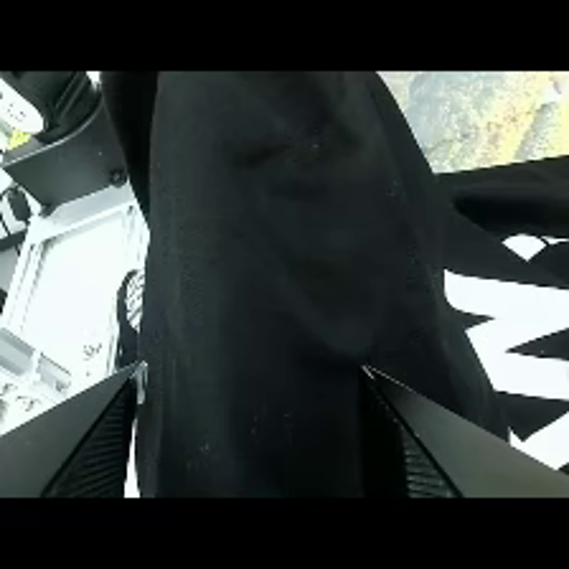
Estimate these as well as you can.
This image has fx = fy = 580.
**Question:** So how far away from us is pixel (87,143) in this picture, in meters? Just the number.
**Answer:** 0.612

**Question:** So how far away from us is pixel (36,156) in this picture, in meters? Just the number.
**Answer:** 0.610

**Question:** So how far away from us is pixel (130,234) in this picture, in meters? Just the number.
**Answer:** 0.599

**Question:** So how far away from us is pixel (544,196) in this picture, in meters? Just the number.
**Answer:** 0.373

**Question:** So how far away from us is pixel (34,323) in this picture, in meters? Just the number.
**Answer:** 0.591

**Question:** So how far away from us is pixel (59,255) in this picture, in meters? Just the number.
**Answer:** 0.641

